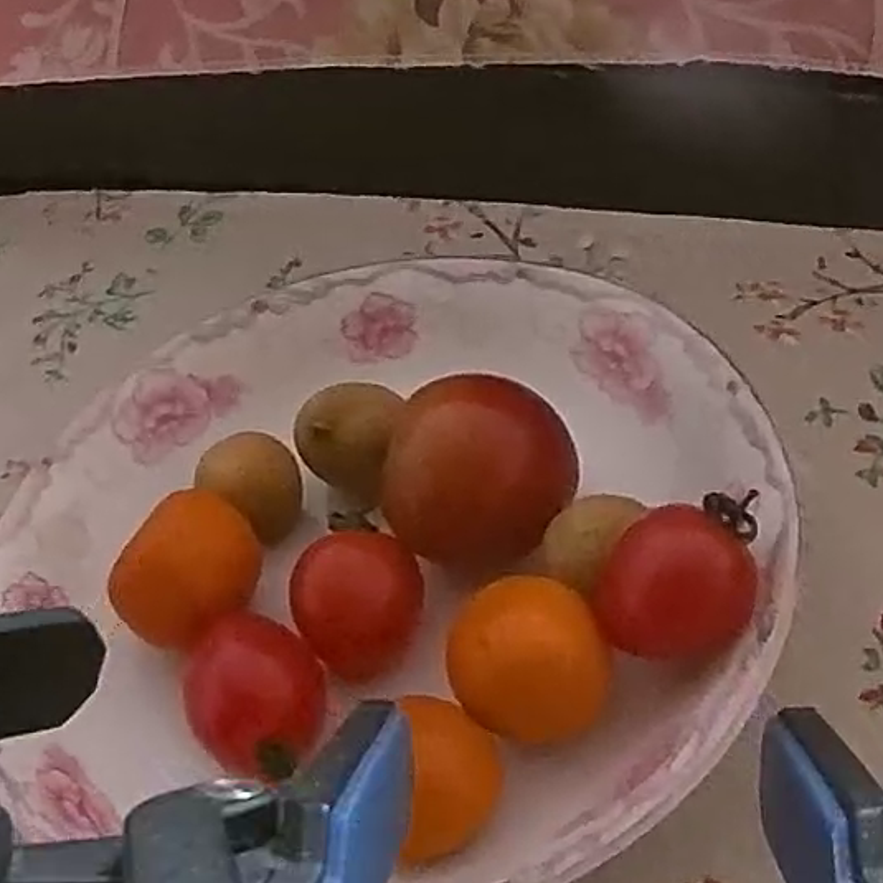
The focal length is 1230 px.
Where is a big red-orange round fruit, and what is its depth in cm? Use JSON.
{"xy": [484, 467], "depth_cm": 25.4}
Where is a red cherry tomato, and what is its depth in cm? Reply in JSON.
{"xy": [675, 586], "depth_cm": 22.6}
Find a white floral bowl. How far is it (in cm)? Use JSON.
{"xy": [667, 423], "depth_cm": 28.0}
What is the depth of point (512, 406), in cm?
25.8
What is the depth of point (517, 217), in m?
0.371
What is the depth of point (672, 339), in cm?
28.3
